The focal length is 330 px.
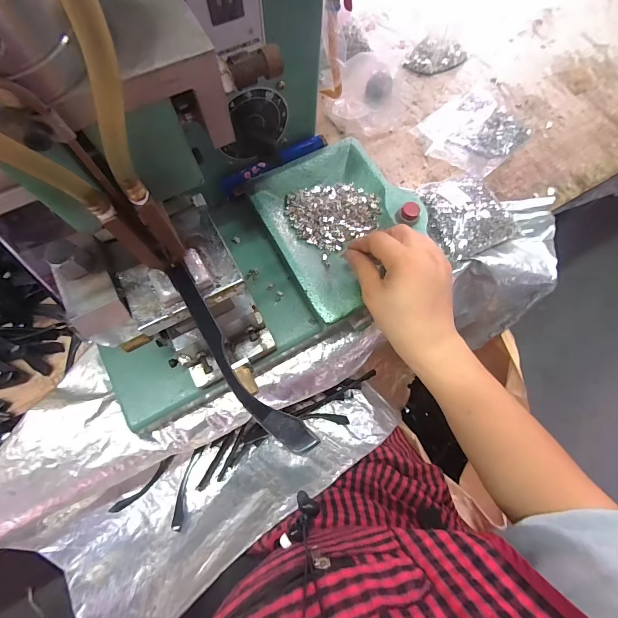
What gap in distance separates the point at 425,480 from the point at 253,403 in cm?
40.8

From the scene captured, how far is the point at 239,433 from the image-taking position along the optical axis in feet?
1.591

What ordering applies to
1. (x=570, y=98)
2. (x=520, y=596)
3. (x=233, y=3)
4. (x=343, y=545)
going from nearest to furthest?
(x=520, y=596) < (x=233, y=3) < (x=343, y=545) < (x=570, y=98)

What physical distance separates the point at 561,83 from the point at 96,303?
2.572 ft

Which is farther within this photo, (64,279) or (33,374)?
(33,374)

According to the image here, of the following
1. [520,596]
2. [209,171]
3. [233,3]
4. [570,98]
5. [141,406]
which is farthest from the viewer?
[570,98]

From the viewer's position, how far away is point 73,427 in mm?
353

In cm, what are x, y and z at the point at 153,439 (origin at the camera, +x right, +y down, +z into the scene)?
(-17.3, 14.5, 37.0)

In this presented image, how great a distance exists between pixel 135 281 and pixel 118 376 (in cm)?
16.7

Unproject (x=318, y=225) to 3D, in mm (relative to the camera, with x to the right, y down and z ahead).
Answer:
(10, -95, 378)

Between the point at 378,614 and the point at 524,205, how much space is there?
0.489 meters

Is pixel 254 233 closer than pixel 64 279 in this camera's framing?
No

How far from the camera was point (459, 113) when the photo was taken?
20.86 inches

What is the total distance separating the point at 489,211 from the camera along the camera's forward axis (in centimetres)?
43.9

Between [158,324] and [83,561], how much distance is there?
431 millimetres

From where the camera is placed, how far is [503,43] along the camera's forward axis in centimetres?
60.5

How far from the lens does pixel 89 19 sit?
8.5 cm

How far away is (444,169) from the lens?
503mm

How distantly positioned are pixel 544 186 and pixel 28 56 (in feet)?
2.050

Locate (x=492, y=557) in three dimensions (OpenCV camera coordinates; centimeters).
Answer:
(11.7, 15.9, 21.3)

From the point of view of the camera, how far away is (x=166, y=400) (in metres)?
0.343

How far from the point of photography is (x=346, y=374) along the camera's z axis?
1.441ft

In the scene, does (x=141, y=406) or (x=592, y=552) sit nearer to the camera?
(x=592, y=552)
